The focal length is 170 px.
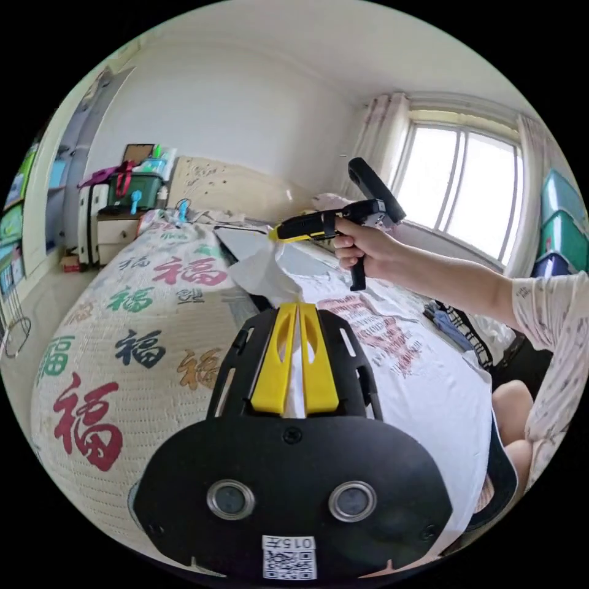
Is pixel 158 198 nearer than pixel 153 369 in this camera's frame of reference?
No

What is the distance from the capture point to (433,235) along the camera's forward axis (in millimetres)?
1823

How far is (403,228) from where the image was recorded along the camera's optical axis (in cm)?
213.0

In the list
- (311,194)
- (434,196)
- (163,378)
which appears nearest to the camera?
(163,378)

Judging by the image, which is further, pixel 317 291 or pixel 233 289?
pixel 317 291

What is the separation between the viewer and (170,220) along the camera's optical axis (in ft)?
4.409

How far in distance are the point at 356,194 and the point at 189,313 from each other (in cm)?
322.8

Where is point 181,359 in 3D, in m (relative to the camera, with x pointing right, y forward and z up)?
(-0.232, 0.292, -0.116)

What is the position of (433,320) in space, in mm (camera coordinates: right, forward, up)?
(919, 948, -128)

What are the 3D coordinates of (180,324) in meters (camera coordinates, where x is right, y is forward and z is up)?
(-0.289, 0.371, -0.056)

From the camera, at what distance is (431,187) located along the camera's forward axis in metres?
1.934

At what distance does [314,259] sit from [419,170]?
2849 millimetres

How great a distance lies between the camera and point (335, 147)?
264.2cm

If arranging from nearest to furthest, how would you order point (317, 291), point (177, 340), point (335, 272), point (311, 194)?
point (177, 340)
point (317, 291)
point (335, 272)
point (311, 194)

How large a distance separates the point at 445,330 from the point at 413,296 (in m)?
0.741

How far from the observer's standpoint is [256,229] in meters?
2.101

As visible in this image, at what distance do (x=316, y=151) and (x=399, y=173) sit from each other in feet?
5.236

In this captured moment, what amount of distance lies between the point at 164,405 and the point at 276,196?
10.315 feet

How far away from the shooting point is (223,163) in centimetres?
197.1

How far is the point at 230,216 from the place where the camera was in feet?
6.763

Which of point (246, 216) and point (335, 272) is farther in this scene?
point (246, 216)

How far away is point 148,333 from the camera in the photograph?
31.0cm

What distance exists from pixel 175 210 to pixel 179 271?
148.0cm
